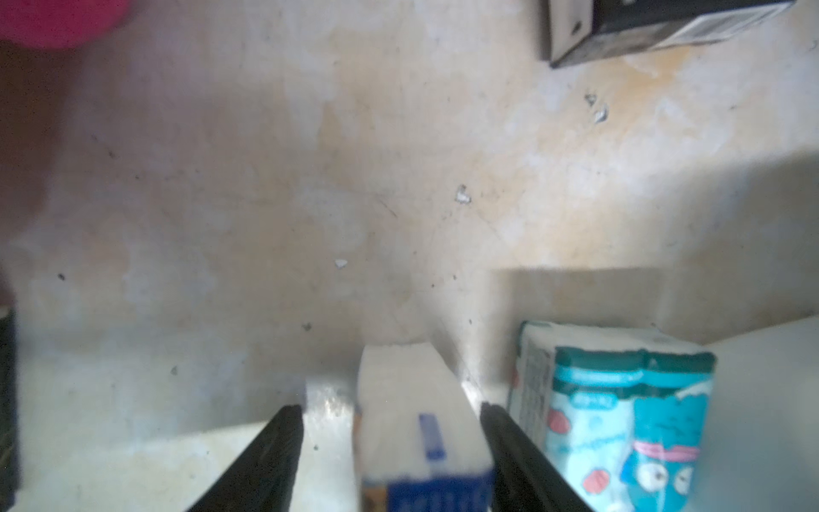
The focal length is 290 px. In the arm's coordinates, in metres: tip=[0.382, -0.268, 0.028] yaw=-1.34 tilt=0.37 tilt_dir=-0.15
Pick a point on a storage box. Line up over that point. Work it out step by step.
Storage box: pixel (595, 29)
Where the gripper would land: (393, 399)
Gap right in the image ≈ 0.050 m
Gap up in the image ≈ 0.106 m
Image right, in the arm's axes = (cos(yaw), sin(yaw)) = (cos(-1.34), sin(-1.34)) = (0.229, -0.973)
Image up, in the arm's axes = (-sin(yaw), cos(yaw)) = (0.973, 0.229)
Move = gap right × image right + gap up × image up = 0.050 × (0.229, -0.973) + 0.106 × (0.973, 0.229) = (0.115, -0.024) m
Goal = tip + move = (0.382, -0.268) + (0.115, -0.024) = (0.497, -0.292) m
Length of the move = √(0.115² + (-0.024)²) = 0.117 m
Already lined up (within 0.02 m)? 0.117 ≥ 0.02, so no
